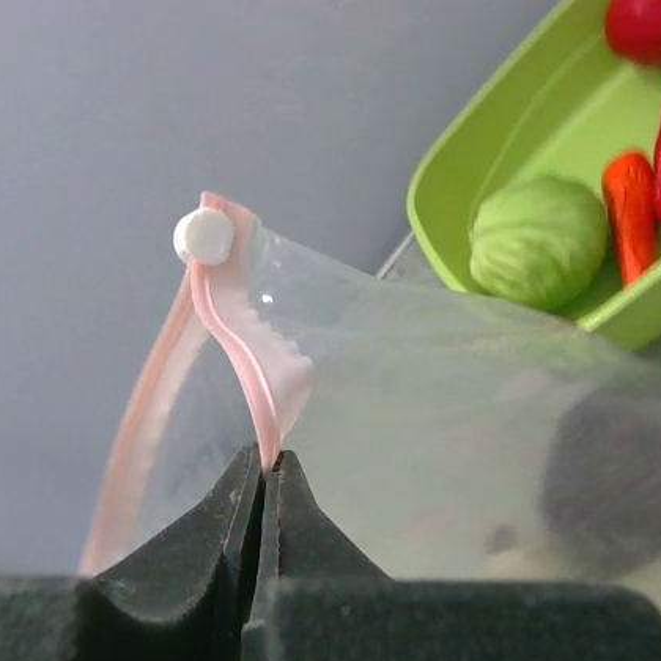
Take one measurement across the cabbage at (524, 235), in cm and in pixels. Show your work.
Physical size ≈ 9.2 cm
Opposite edges: (474, 221), (602, 257)
Size in the image = √((602 - 474)² + (257 - 221)²) = 133 px
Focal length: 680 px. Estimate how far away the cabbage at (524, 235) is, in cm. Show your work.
Distance = focal length × physical size / size in the image = 680 × 9.2 / 133 = 47.0 cm
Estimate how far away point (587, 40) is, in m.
0.56
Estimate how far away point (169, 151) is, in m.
0.64
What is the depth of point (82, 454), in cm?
76.9
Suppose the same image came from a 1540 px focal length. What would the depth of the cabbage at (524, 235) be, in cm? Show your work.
Distance = focal length × physical size / size in the image = 1540 × 9.2 / 133 = 106.5 cm
